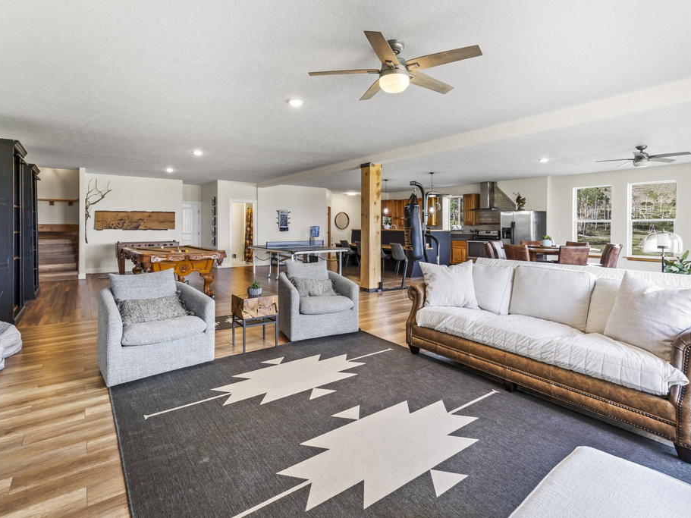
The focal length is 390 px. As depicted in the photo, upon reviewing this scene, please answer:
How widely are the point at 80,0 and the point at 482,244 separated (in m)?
9.10

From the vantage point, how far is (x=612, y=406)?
88.1 inches

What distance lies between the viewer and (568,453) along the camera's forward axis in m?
2.09

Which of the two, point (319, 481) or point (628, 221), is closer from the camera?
point (319, 481)

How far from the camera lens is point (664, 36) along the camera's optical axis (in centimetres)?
262

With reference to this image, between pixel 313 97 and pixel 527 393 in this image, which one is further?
pixel 313 97

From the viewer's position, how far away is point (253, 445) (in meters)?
2.17

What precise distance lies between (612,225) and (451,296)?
707 centimetres

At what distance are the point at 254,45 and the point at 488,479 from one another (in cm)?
313

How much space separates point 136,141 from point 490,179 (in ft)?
26.4

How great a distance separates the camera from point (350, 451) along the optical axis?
210cm

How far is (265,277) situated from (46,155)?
4.71m

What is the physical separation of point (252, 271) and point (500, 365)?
8324 millimetres

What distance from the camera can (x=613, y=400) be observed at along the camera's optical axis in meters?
2.24

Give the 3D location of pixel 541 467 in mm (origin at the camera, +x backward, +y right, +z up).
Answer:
(-1945, 1000, -1064)

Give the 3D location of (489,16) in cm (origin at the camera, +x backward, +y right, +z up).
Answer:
(-242, 91, 153)

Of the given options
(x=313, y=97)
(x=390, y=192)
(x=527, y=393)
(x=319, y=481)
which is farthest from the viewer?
(x=390, y=192)

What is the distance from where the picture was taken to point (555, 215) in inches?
371

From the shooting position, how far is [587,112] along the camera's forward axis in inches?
162

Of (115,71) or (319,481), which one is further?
(115,71)

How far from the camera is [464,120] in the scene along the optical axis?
15.7ft

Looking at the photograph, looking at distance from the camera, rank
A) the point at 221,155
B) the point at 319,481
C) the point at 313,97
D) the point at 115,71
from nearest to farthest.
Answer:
the point at 319,481 < the point at 115,71 < the point at 313,97 < the point at 221,155

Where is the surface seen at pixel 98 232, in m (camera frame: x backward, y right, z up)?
(-9.78, -6.16, 0.66)
